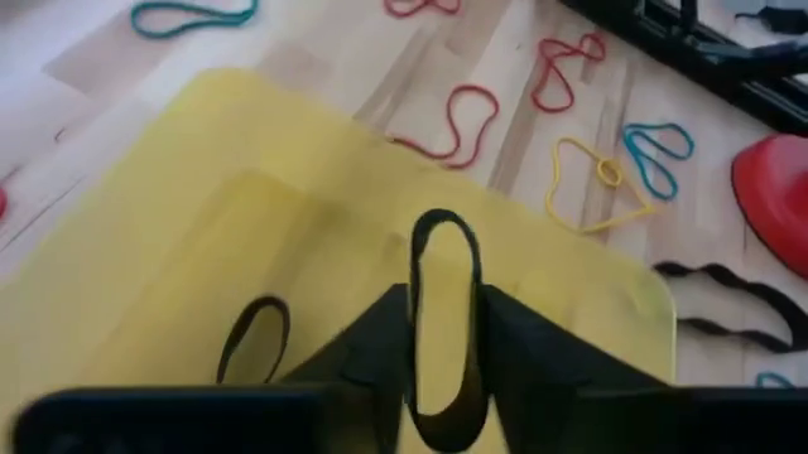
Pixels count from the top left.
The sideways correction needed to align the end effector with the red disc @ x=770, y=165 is 12 inches right.
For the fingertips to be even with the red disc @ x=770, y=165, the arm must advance 10 inches.
